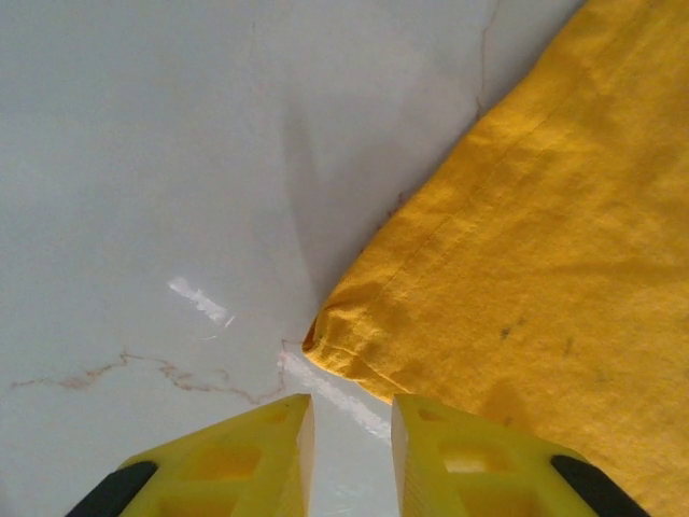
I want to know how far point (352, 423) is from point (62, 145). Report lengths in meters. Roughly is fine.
Looks like 0.12m.
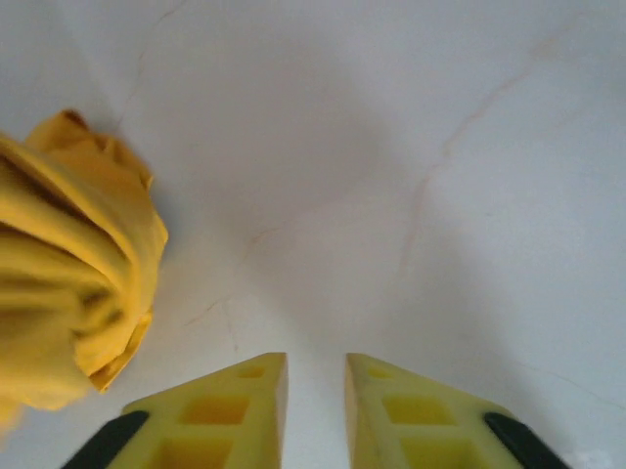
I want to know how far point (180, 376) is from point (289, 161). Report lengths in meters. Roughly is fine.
Looks like 0.17m.
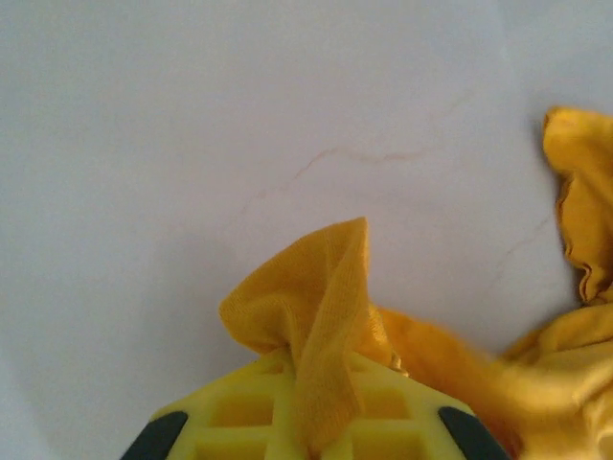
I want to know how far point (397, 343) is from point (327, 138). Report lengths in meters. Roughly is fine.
Looks like 0.14m.
